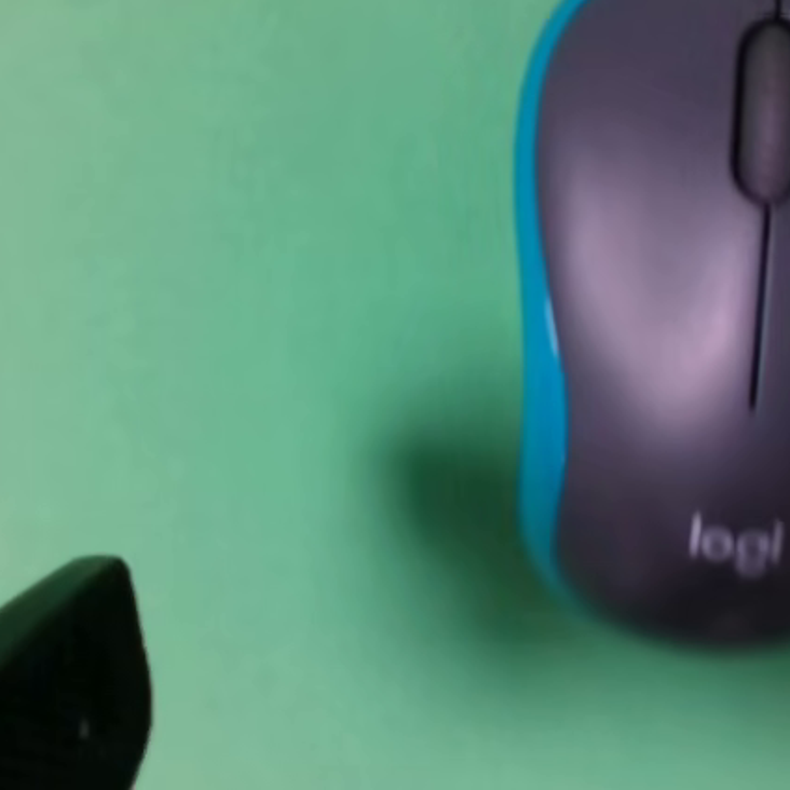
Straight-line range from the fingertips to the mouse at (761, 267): 1.7 inches.
